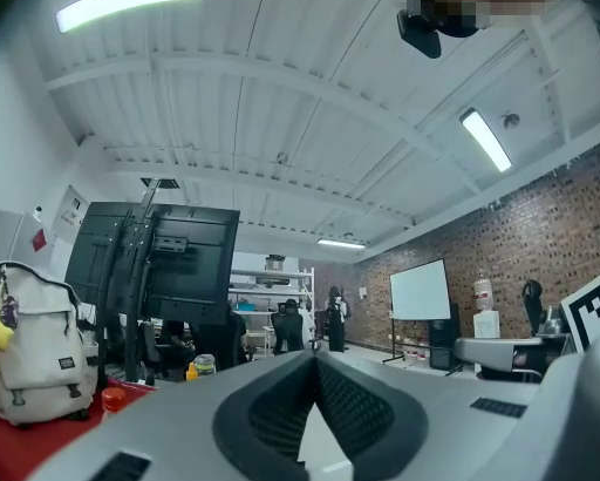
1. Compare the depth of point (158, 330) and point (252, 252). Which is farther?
Point (252, 252).
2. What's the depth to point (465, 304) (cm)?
249 centimetres.
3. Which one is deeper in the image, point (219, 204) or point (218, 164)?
Point (219, 204).
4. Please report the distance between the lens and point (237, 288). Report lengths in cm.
450 centimetres.
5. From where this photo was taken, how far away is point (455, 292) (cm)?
277 centimetres.
